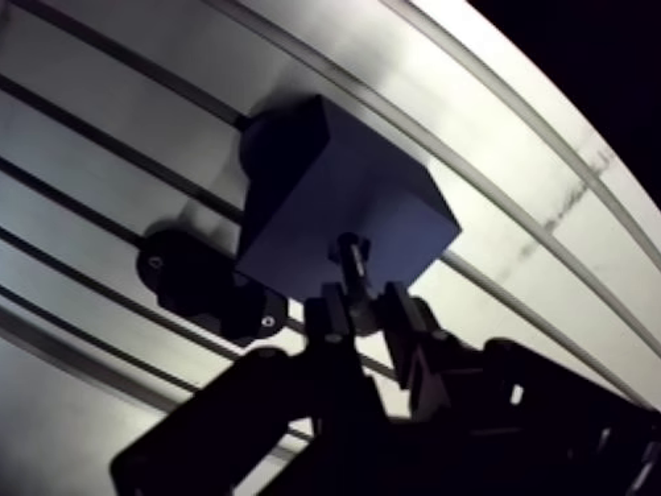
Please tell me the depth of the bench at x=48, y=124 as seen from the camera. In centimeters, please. 25.0 cm
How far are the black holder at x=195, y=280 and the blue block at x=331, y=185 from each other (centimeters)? 12.7 cm
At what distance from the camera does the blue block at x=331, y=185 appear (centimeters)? 20.9 cm
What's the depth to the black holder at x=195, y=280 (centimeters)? 29.5 cm
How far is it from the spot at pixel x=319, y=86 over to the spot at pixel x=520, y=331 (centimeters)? 23.2 cm
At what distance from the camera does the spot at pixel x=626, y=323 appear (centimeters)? 36.6 cm
